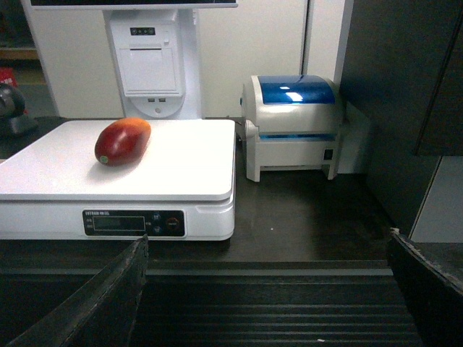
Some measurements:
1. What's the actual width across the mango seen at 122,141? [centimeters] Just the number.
6.9
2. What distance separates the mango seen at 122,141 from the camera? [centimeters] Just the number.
39.3
